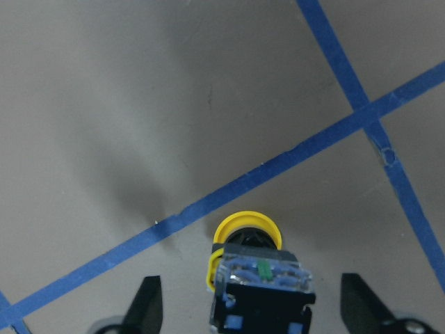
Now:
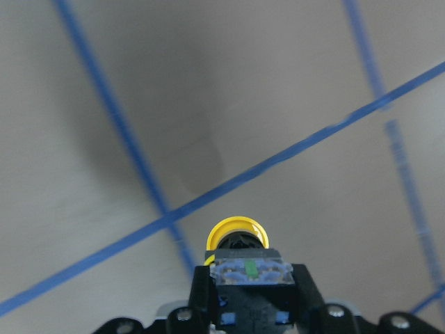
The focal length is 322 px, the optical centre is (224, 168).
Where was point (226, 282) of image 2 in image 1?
moved
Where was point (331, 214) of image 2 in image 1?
out of view
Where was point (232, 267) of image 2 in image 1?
moved
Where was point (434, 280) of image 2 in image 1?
out of view
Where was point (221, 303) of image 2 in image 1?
moved
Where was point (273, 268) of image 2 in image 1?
moved
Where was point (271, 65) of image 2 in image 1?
out of view
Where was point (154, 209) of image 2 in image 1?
[341, 100]
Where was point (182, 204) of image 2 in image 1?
[386, 91]
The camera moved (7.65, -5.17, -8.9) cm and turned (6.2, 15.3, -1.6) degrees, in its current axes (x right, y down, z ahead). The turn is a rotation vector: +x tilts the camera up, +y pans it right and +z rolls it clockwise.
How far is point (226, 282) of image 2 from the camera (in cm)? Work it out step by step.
Same point in image 1: it moved, so can't triangulate
Depth by eye ≈ 13.4 cm
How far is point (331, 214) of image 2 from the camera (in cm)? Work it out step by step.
Same point in image 1: out of view, so can't triangulate
Depth by eye ≈ 33.1 cm
